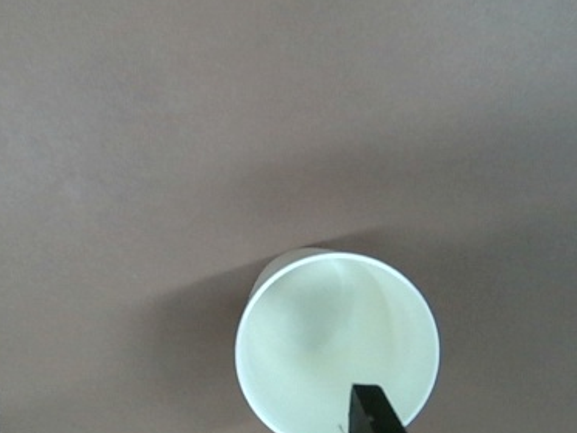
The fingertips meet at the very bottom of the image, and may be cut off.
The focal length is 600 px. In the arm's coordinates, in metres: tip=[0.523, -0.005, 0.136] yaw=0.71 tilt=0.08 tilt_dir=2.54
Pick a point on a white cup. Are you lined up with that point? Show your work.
White cup: pixel (334, 322)
Going straight down, the gripper lands at: (196, 308)
Gap right in the picture ≈ 0.070 m
Gap up in the picture ≈ -0.007 m
Picture right, in the arm's axes = (cos(yaw), sin(yaw)) = (cos(0.71), sin(0.71)) = (0.758, 0.652)
Picture up, in the arm's axes = (-sin(yaw), cos(yaw)) = (-0.652, 0.758)
Move = gap right × picture right + gap up × picture up = 0.070 × (0.758, 0.652) + (-0.007) × (-0.652, 0.758) = (0.058, 0.040) m
Goal = tip + move = (0.523, -0.005) + (0.058, 0.040) = (0.581, 0.035) m
Length of the move = √(0.058² + 0.040²) = 0.070 m
Lined up (within 0.02 m)? 0.070 ≥ 0.02, so no
